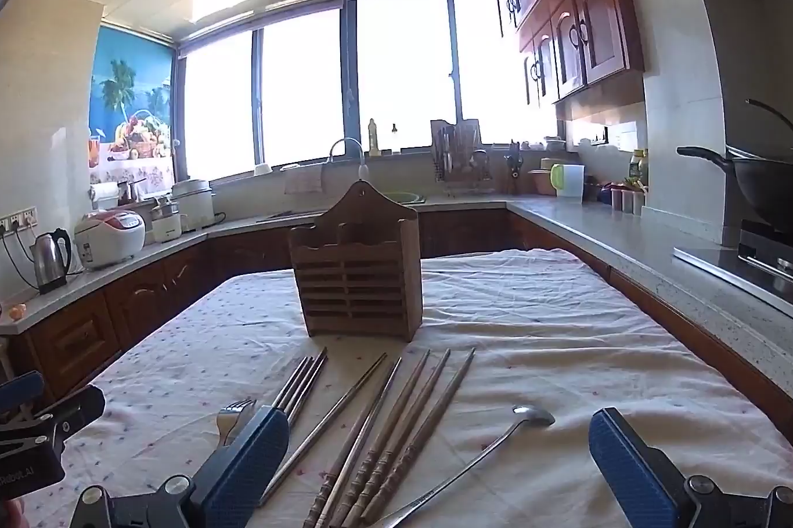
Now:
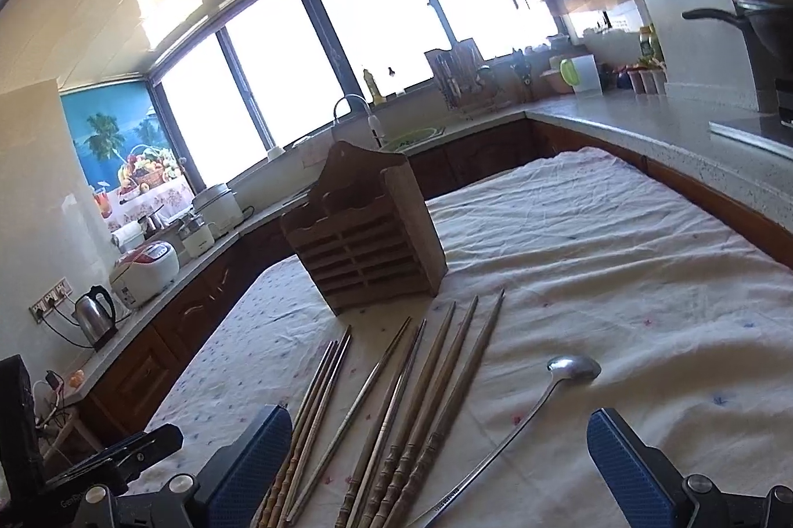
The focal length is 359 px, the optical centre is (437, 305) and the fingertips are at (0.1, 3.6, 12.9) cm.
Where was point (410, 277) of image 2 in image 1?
[392, 320]
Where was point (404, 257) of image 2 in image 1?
[394, 301]
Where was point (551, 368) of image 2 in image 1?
[515, 411]
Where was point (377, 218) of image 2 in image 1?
[381, 259]
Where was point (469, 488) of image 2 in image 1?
[443, 493]
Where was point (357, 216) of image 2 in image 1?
[365, 251]
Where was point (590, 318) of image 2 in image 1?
[547, 383]
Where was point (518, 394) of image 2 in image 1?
[484, 428]
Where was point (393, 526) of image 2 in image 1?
[371, 516]
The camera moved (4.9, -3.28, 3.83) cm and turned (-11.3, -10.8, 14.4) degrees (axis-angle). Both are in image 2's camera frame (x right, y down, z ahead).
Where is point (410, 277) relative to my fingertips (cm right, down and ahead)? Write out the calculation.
In image 1: (392, 320)
Lens distortion: small
Corrected for the turn = (392, 320) rotated by (11.3, 10.8, -14.4) degrees = (456, 252)
Parallax in x = 456 - 410 = 46 px
Pixels from centre = 456 - 437 = 19 px
Depth = (focal length · move right - pixels from centre · move ahead) / parallax = (359 · 4.9 - 19 · 3.83) / 46 = (1759.1 - 72.77) / 46 = 1686.33 / 46 = 36.7 cm
Right of the camera = (x - centre x) · depth / focal length = (410 - 437) · 36.7 / 359 = -2.8 cm
Down from the camera = (y - centre y) · depth / focal length = (277 - 305) · 36.7 / 359 = -2.9 cm
From the fingertips = (right, down, depth) - fingertips = (-2.8, -2.9, 36.7) - (0.1, 3.6, 12.9) = (-2.9, -6.5, 23.8) cm
Between the fingers? no
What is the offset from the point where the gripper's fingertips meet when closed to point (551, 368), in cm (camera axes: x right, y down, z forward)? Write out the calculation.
In image 1: (515, 411)
Lens distortion: small
Corrected for the turn = (515, 411) rotated by (11.3, 10.8, -14.4) degrees = (602, 311)
Parallax in y = 311 - 368 = -57 px
Pixels from centre = 311 - 305 = 6 px
Depth = (focal length · move down - pixels from centre · move ahead) / parallax = (359 · (-3.28) - 6 · 3.83) / (-57) = (-1177.52 - 22.98) / (-57) = -1200.5 / (-57) = 21.1 cm
Right of the camera ≈ 7.0 cm
Down from the camera ≈ 3.9 cm
From the fingertips = (right, down, depth) - fingertips = (7.0, 3.9, 21.1) - (0.1, 3.6, 12.9) = (6.9, 0.3, 8.2) cm
Between the fingers? no
